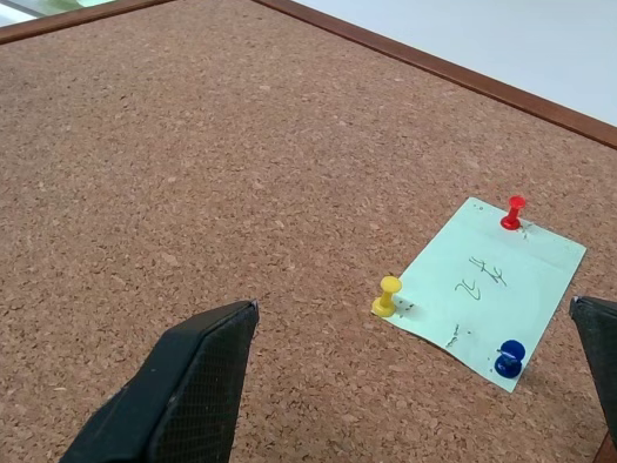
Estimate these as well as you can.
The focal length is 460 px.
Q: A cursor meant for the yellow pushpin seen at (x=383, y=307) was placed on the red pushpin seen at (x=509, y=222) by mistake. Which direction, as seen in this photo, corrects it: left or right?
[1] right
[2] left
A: 2
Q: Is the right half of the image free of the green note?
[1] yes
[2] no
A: 2
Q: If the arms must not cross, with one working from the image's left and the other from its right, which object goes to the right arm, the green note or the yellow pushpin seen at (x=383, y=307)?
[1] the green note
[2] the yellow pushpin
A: 1
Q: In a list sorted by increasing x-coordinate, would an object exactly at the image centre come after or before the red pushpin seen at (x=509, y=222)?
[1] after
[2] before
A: 2
